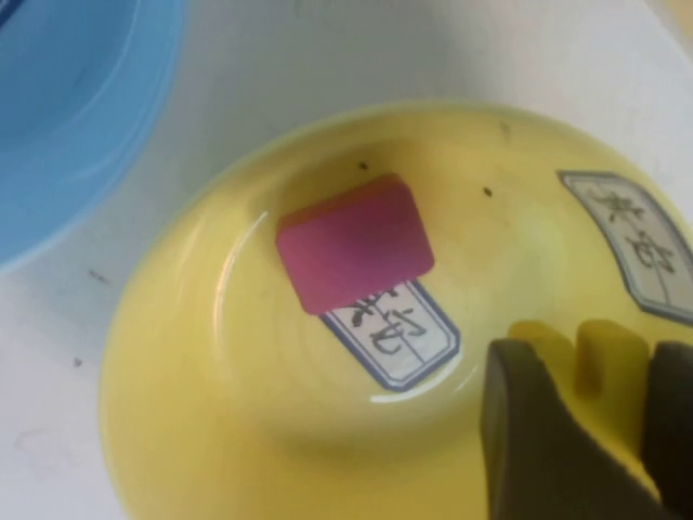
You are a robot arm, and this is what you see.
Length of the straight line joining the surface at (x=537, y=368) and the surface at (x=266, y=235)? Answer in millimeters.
About 76 mm
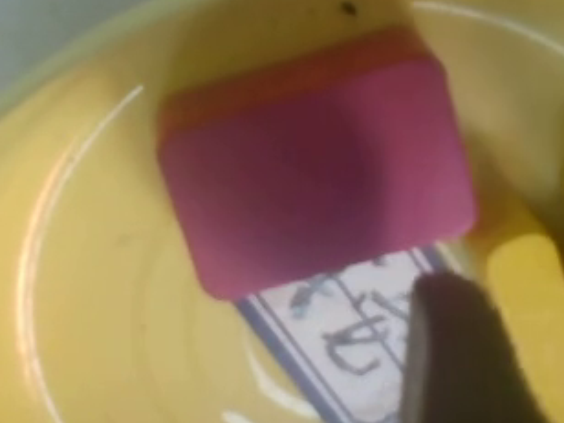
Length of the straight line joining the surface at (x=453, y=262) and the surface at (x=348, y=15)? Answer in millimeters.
About 36 mm
